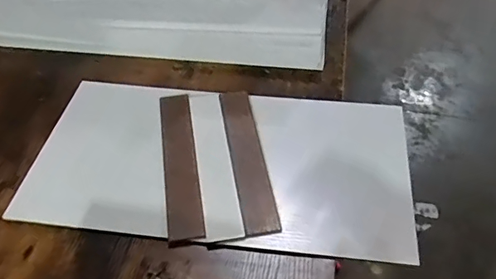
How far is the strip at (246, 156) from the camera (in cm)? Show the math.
Edges: (233, 92), (264, 234)
Real size ≈ 22.3 cm
Size in pixels = √((264 - 233)² + (234 - 92)²) = 145 px
Focal length ≈ 480 px
Distance from the camera = focal length · real size / size in pixels = 480 · 22.3 / 145 = 73.8 cm
